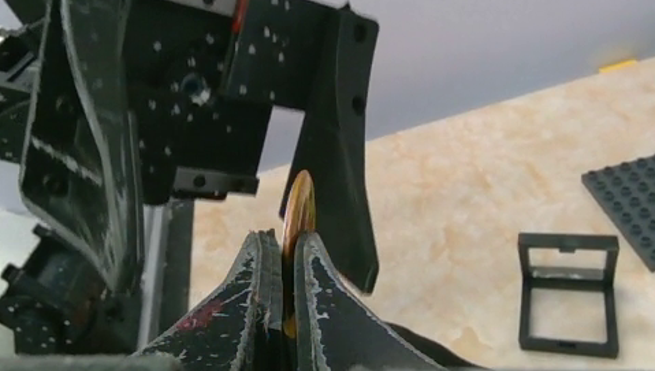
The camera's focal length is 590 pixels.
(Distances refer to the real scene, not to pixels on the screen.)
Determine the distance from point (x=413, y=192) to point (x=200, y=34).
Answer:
428 millimeters
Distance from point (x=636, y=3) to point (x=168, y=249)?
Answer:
654 millimeters
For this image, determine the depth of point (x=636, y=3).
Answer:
754 millimeters
